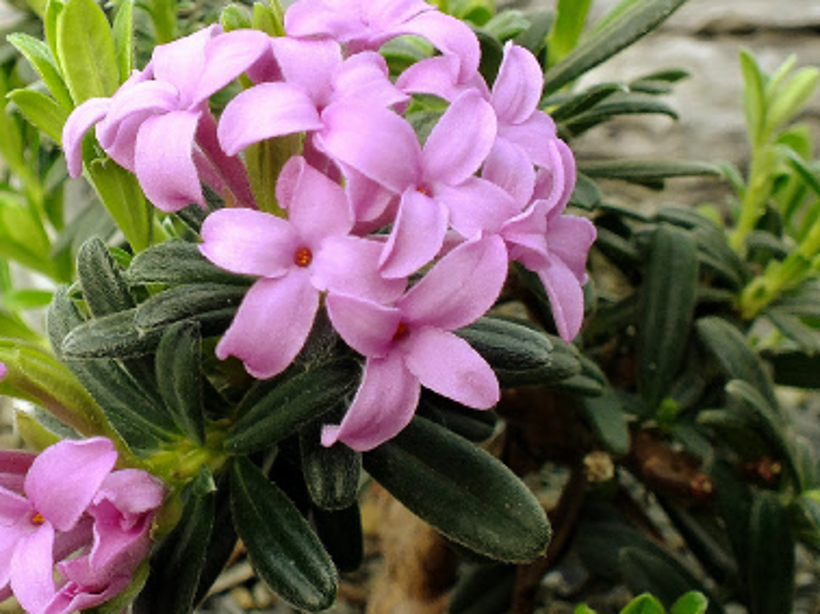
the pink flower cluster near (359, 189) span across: 4cm.
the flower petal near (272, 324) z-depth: 13cm.
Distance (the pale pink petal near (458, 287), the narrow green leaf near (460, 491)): 3cm.
